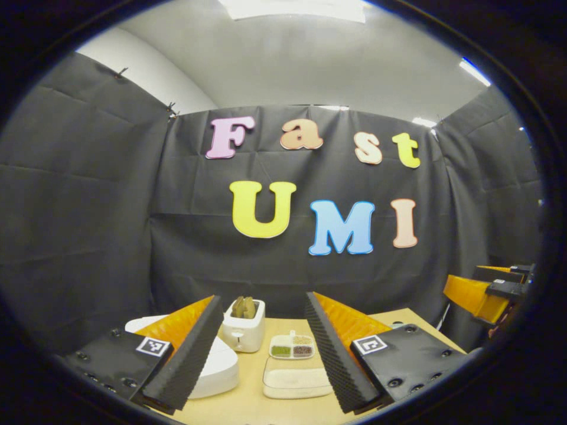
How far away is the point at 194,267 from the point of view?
2.486 ft

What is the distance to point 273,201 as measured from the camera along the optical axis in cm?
80.6

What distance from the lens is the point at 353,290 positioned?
0.758 m

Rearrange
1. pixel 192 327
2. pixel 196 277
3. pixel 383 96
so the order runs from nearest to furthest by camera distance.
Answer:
pixel 192 327 → pixel 196 277 → pixel 383 96

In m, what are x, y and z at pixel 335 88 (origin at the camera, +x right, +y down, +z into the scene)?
(0.670, -1.646, 1.696)

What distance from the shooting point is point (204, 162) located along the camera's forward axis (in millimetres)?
807

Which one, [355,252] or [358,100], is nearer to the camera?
[355,252]

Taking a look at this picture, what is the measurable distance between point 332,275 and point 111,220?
0.999 meters

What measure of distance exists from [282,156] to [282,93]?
5.594 ft

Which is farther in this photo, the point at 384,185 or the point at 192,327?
the point at 384,185

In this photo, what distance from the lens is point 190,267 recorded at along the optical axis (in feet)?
2.481

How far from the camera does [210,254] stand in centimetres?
76.7

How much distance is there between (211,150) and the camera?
819mm

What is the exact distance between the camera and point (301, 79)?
162.8 cm

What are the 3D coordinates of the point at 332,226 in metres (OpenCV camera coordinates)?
(0.212, 0.069, 0.785)

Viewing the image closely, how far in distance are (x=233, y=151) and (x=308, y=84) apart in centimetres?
170.9

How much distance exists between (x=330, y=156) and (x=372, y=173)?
0.222 metres
